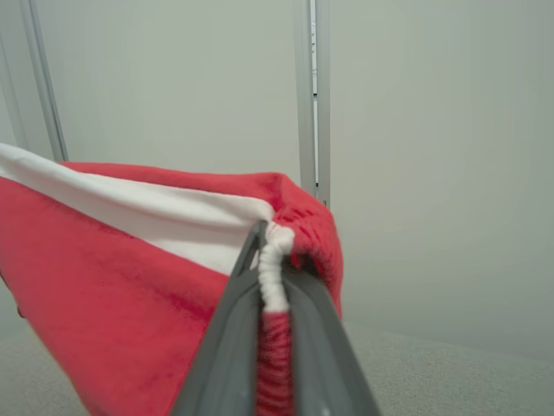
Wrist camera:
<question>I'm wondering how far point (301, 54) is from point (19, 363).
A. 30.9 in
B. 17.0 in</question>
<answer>A. 30.9 in</answer>
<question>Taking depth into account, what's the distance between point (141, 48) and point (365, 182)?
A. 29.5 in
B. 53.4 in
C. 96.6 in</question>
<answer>A. 29.5 in</answer>
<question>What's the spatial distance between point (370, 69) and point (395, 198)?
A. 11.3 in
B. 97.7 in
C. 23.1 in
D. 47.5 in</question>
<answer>A. 11.3 in</answer>
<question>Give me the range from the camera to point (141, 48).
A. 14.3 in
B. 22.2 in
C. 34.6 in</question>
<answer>C. 34.6 in</answer>
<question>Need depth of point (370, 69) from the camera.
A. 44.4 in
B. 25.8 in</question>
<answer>B. 25.8 in</answer>
